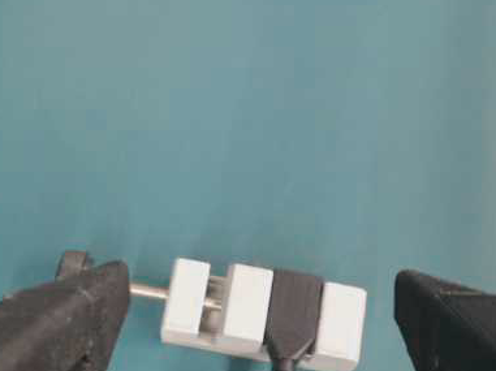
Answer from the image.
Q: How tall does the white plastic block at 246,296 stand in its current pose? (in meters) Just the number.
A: 0.024
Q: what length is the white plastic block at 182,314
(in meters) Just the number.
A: 0.028
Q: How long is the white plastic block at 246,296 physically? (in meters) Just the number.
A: 0.030
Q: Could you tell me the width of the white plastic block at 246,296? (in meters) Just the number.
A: 0.015
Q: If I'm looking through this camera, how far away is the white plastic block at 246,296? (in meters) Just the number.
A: 0.275
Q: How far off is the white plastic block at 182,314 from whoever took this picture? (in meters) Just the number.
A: 0.274
